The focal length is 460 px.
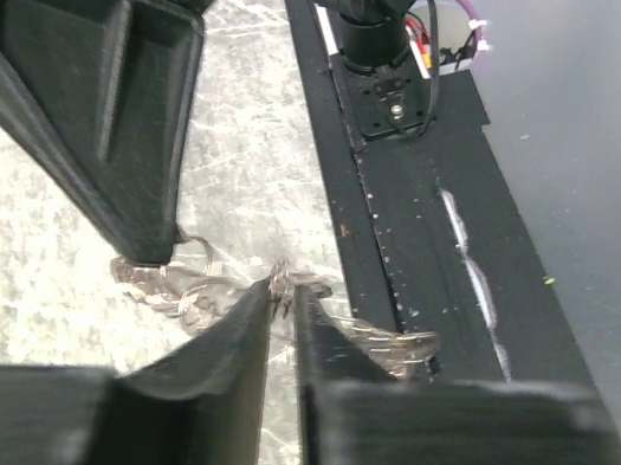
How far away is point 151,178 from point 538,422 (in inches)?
5.25

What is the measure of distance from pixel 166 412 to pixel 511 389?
1.19 inches

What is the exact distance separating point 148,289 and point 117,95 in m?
0.310

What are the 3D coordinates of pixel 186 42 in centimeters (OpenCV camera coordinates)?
(-4.0, -6.2, 14.9)

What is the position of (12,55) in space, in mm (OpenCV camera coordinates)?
(-81, -48, 123)

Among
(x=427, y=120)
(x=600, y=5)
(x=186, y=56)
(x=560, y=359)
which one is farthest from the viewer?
(x=600, y=5)

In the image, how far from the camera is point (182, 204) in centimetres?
45.2

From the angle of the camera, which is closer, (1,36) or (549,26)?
(1,36)

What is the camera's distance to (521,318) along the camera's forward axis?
13.61 inches

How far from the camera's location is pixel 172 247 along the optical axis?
146 millimetres

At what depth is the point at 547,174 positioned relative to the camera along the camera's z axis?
15.31 inches

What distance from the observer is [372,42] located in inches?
16.54

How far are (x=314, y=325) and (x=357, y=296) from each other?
28.0cm

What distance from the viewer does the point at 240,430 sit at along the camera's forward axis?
88 mm

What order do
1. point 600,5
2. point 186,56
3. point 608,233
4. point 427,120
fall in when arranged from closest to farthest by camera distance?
point 186,56 → point 608,233 → point 427,120 → point 600,5

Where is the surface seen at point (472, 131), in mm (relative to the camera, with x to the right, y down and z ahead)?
(145, -90, 417)

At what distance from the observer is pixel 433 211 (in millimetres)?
395

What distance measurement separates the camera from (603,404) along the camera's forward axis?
314 millimetres

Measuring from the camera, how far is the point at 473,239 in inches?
14.85

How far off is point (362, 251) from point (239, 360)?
1.034ft

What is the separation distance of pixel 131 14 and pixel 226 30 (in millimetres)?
438

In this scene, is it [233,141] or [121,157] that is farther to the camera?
[233,141]
